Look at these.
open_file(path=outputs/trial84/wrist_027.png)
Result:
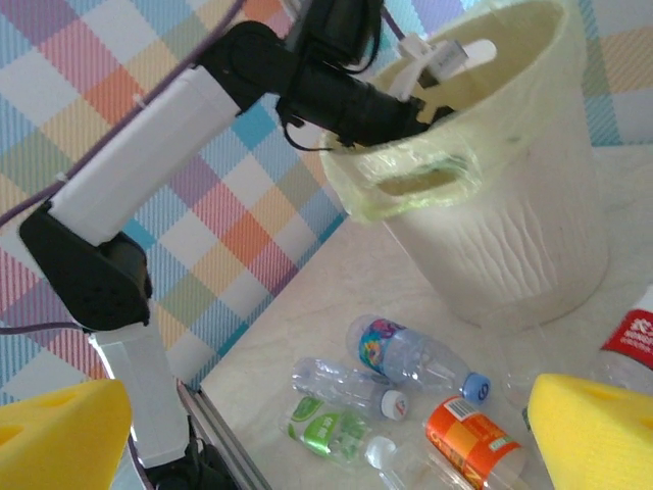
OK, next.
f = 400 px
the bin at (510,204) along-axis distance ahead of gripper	280 mm
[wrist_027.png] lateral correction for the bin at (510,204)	right
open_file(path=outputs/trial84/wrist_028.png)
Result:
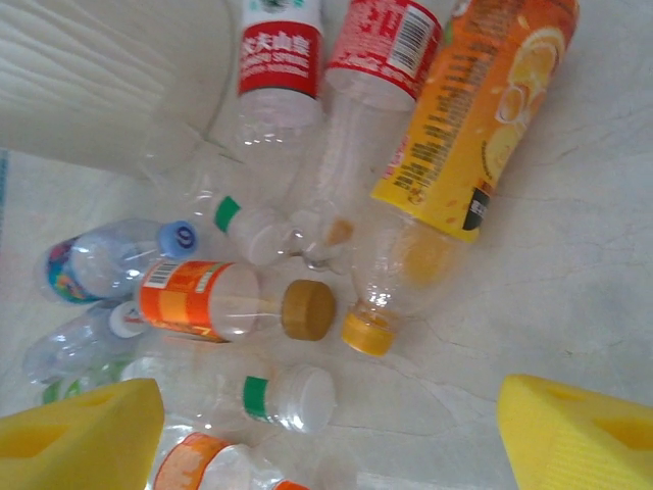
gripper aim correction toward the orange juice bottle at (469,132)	69 mm right, then 37 mm up
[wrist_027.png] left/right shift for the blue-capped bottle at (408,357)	103 mm right
